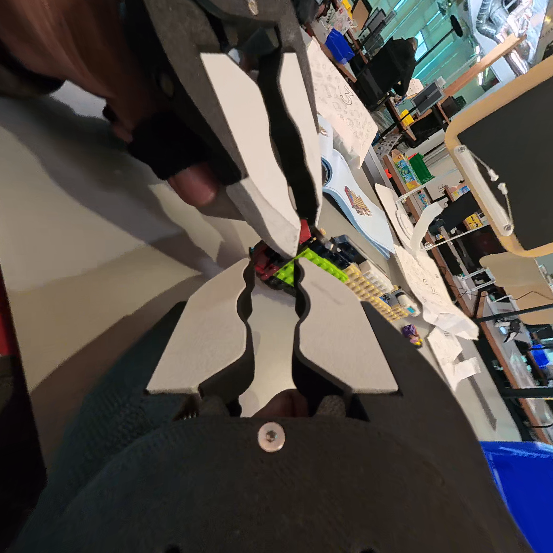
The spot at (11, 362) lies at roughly 9.7 cm from the camera.
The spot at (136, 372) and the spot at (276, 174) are 9.6 cm apart.
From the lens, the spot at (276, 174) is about 10.9 cm away.
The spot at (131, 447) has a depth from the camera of 4.9 cm.
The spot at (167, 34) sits 7.0 cm from the camera.
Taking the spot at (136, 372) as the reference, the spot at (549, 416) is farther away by 162.0 cm.
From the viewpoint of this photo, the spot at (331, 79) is 41.7 cm away.
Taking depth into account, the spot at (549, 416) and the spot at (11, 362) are 281.0 cm apart.
